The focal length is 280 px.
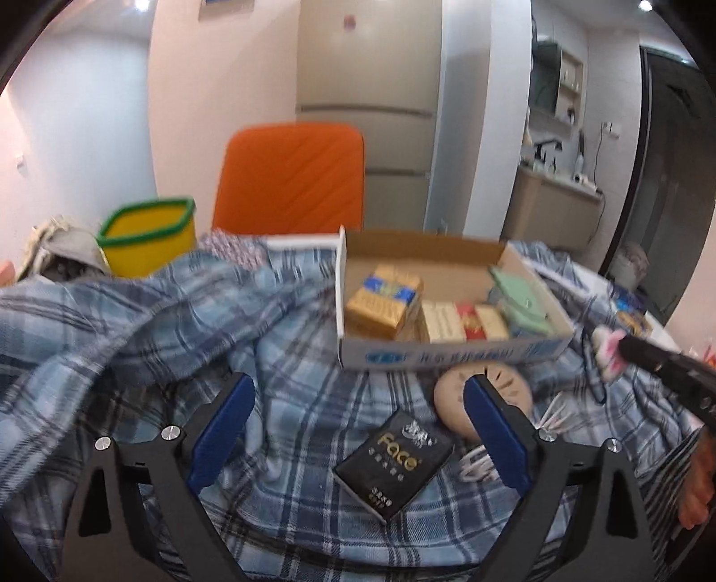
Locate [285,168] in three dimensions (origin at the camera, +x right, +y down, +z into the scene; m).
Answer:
(-0.160, -0.291, 0.552)

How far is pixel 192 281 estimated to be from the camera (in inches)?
10.28

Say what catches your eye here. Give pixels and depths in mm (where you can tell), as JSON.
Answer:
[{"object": "orange chair", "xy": [291, 174], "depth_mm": 555}, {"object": "white cable", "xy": [476, 463]}, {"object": "blue plaid shirt", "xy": [156, 313], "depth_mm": 151}, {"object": "round beige disc", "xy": [452, 398], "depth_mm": 185}, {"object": "box", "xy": [447, 353], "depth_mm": 216}]

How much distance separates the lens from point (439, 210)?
58.74 inches

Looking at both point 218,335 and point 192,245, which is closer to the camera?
point 218,335

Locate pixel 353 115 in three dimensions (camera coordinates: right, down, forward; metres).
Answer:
(-0.011, -0.652, 0.824)

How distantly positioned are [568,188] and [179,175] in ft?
7.374

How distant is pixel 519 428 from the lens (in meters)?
0.069

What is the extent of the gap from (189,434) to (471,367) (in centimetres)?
21.1

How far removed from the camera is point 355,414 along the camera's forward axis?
0.609 ft

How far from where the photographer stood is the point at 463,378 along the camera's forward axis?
20.5 cm

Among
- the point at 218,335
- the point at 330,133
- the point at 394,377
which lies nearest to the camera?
the point at 218,335

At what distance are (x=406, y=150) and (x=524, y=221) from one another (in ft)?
2.610

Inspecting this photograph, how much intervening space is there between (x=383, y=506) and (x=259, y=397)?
110mm

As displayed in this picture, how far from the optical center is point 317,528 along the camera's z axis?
115 mm

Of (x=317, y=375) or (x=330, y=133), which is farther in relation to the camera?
(x=330, y=133)

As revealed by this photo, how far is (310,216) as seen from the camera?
584mm

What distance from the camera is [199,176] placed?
1.297 metres
